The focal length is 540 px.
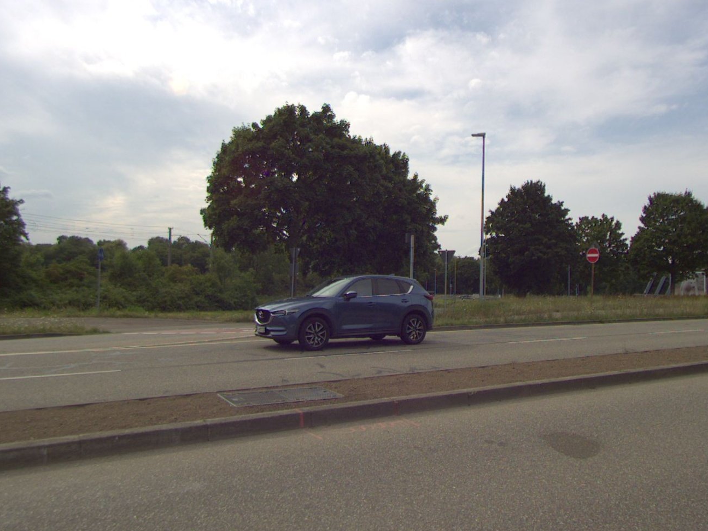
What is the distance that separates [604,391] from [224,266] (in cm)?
7541

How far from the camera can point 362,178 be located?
27.8 m

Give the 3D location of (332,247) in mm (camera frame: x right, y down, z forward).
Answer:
(-1521, -1212, 37908)

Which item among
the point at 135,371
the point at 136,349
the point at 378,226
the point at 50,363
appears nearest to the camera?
the point at 135,371

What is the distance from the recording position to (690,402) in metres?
6.63

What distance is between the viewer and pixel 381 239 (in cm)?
4781

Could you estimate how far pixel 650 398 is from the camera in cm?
665

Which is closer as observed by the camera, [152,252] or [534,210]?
[534,210]

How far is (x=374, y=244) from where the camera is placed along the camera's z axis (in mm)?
40396

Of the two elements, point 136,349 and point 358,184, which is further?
point 358,184

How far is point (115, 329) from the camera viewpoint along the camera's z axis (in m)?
18.8

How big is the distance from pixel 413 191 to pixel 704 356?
32.3m

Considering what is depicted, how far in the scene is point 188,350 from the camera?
37.6 feet

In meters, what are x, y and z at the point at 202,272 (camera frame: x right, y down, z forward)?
(-21.20, 0.91, 74.77)

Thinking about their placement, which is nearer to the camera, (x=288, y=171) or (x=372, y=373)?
(x=372, y=373)

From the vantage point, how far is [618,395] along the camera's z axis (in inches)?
272

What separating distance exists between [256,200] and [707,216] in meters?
63.8

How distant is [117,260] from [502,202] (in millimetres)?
47908

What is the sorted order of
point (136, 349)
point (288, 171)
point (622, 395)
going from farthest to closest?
point (288, 171) → point (136, 349) → point (622, 395)

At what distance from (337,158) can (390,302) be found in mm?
17571

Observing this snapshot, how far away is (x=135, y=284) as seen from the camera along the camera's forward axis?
63.7 m

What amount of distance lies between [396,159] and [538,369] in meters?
33.5

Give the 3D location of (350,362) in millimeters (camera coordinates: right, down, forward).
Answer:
(-69, 1669, 9578)
